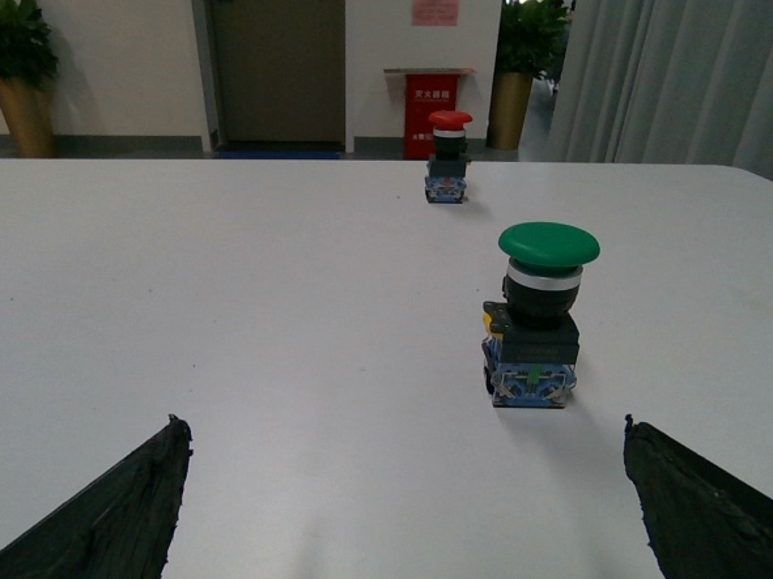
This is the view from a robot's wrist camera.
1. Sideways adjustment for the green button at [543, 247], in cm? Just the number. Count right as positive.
6.4
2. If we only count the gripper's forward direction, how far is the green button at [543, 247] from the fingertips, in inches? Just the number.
4.4
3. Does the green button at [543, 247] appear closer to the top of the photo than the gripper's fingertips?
yes
